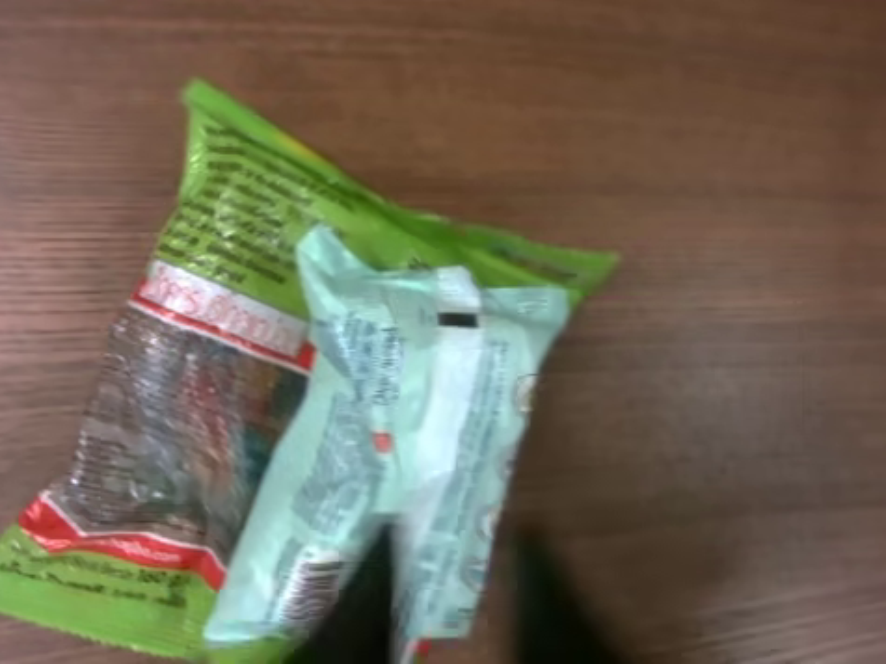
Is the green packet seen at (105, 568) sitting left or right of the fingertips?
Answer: Going by the photo, left.
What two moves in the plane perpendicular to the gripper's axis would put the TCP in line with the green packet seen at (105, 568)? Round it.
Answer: Shift 11 centimeters left and 8 centimeters down.
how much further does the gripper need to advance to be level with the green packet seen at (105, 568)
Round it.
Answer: 7 centimeters forward.
